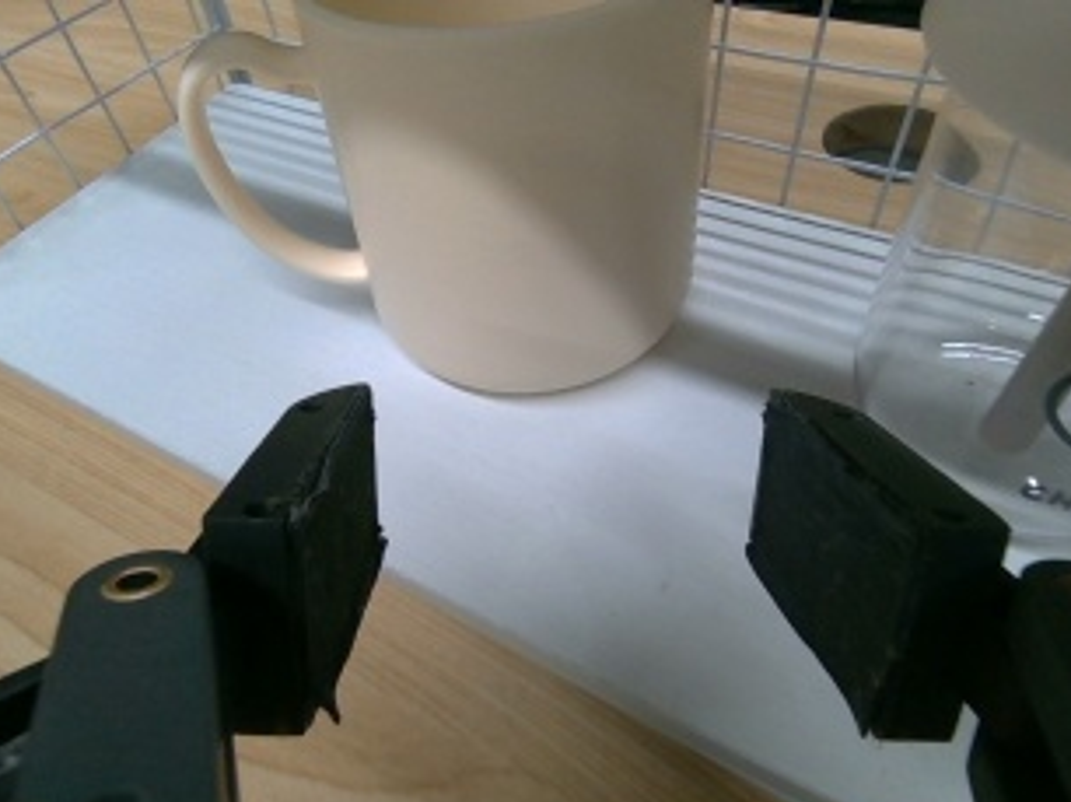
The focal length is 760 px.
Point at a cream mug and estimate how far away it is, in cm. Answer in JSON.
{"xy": [516, 106], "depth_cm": 13.1}
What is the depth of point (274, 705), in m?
0.076
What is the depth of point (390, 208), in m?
0.157
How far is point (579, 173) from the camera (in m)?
0.143
